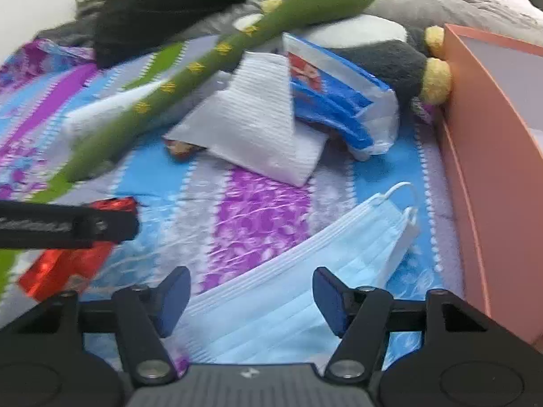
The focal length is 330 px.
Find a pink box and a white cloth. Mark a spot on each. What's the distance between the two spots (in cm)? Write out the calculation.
Pink box: at (521, 99), depth: about 30.5 cm
White cloth: at (247, 125), depth: about 29.1 cm
Gap across the image: about 35.5 cm
Depth gap = 30.5 - 29.1 = 1.4 cm
Total distance = sqrt(gap across the image^2 + depth gap^2) = sqrt(35.5^2 + 1.4^2) = 35.5 cm
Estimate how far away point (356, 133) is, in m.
0.281
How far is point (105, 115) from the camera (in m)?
0.360
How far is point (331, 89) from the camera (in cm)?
29.9
